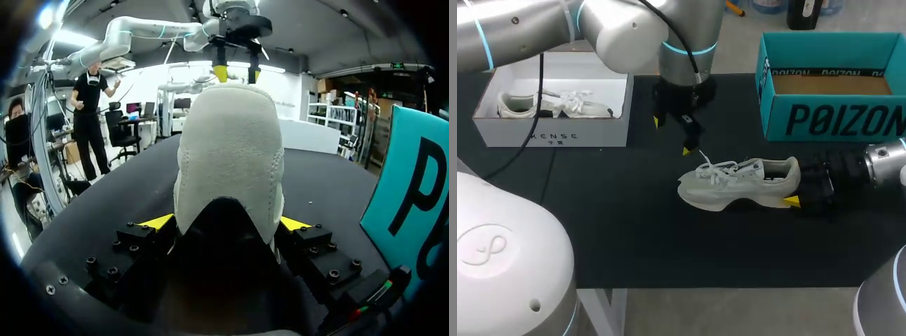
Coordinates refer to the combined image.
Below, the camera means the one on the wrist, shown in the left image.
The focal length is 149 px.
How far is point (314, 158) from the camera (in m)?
0.39
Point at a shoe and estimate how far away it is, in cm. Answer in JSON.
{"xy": [229, 155], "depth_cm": 7.5}
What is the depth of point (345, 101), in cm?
265.5
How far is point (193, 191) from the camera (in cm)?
7.7
